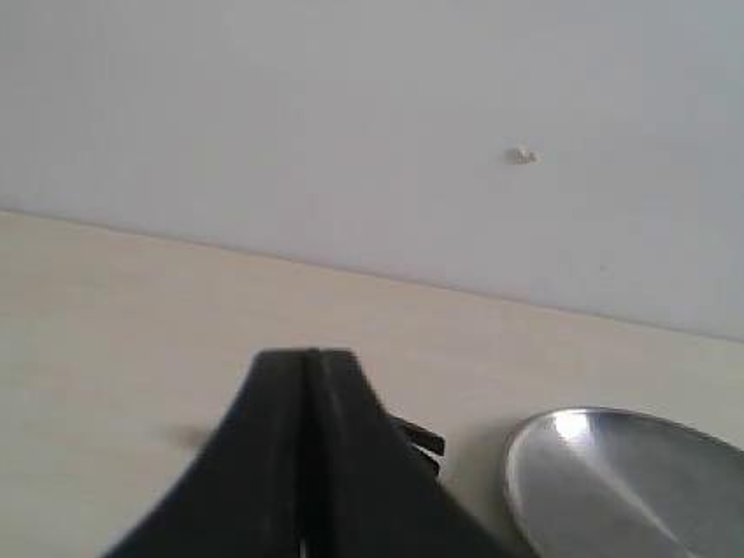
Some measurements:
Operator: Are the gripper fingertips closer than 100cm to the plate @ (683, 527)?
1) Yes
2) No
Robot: 1
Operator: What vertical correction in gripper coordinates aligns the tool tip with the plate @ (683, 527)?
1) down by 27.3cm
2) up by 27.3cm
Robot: 1
